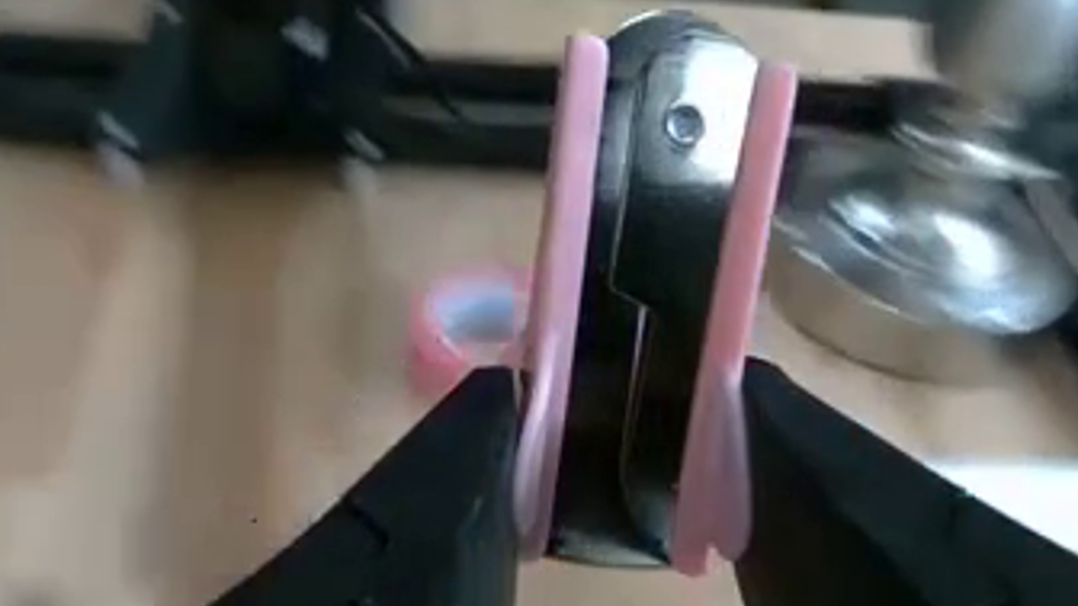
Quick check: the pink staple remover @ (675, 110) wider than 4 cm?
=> no
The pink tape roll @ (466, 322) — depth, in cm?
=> 42.1 cm
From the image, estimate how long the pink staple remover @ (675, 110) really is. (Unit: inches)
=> 2.2 in
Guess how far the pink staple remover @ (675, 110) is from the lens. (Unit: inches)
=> 4.1 in
